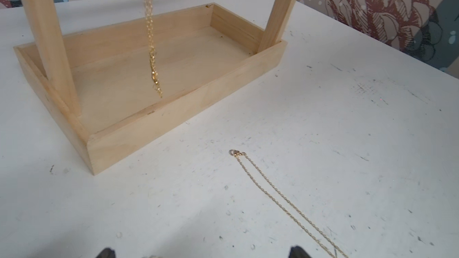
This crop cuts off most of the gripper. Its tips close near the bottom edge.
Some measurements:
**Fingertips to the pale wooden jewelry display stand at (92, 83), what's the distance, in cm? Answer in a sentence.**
The pale wooden jewelry display stand at (92, 83) is located 23.0 centimeters from the end effector's fingertips.

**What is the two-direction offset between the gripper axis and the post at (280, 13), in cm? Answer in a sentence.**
The alignment correction needed for the post at (280, 13) in gripper coordinates is 10.7 centimeters right and 7.7 centimeters up.

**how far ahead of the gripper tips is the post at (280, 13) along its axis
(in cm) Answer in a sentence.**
Along the gripper's pointing direction, the post at (280, 13) lies ahead of the fingertips by 27.4 centimeters.

